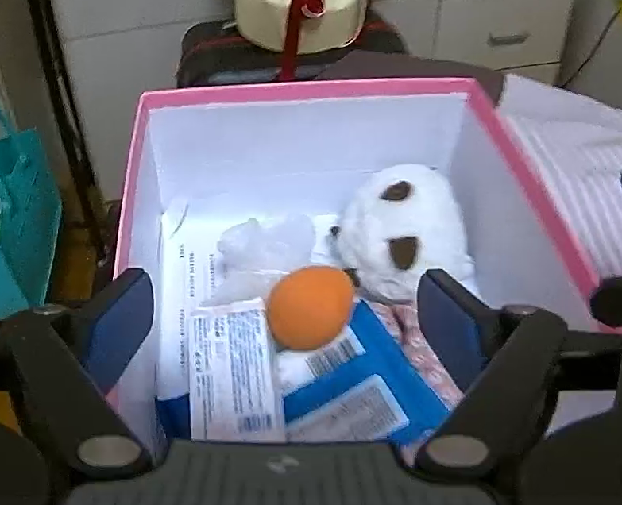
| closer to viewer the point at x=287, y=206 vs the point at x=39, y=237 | point at x=287, y=206 |
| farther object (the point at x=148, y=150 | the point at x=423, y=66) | point at x=423, y=66 |
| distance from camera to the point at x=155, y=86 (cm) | 102.9 |
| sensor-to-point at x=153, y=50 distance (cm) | 97.6 |
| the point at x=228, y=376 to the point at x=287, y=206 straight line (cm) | 15.6 |
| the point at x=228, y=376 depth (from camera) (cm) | 28.1 |
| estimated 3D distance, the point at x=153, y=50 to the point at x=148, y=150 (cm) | 73.0 |
